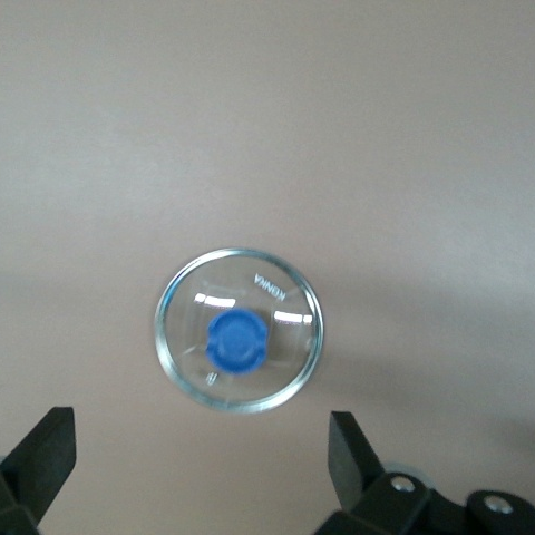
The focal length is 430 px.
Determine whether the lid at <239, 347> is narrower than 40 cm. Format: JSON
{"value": true}
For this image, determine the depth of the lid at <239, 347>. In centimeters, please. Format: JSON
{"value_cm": 40.0}
